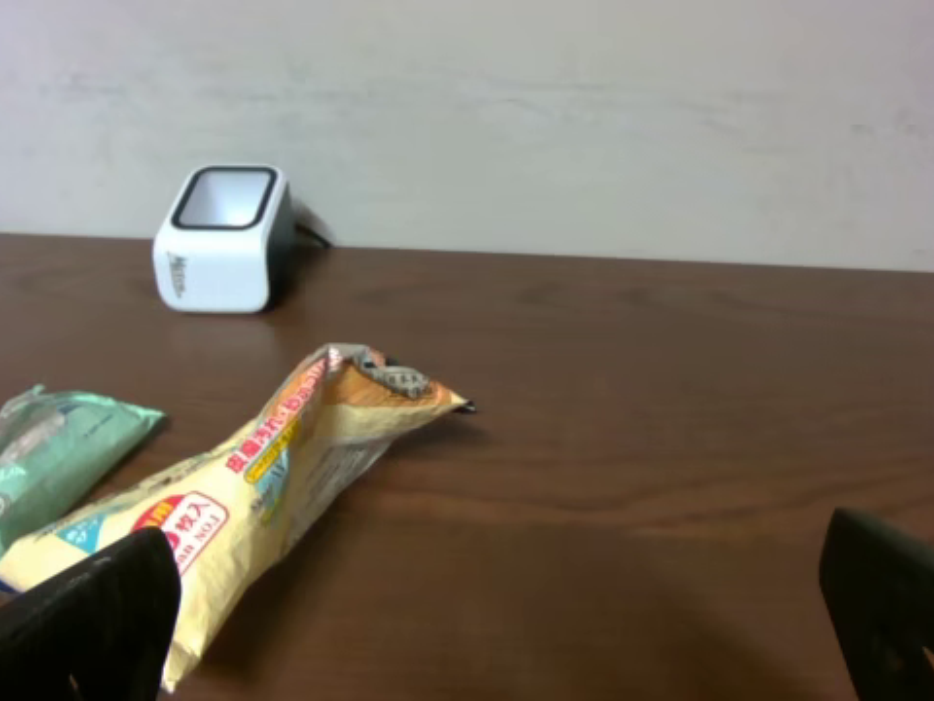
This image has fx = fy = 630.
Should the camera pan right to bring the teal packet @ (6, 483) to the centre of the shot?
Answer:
No.
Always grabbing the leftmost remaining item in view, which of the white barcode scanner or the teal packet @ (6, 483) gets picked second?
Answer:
The white barcode scanner.
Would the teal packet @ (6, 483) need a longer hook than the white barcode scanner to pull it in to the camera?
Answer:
No.
